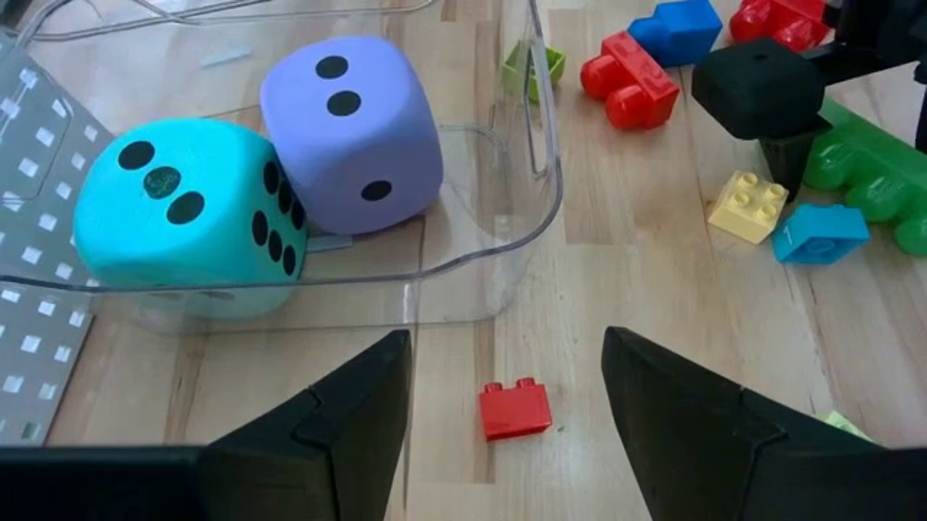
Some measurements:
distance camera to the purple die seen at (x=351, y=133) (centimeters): 22.4
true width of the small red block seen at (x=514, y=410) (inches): 1.2
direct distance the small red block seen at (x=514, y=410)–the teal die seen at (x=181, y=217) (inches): 6.8
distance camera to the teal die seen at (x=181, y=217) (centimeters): 20.6
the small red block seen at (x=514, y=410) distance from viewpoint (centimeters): 21.7
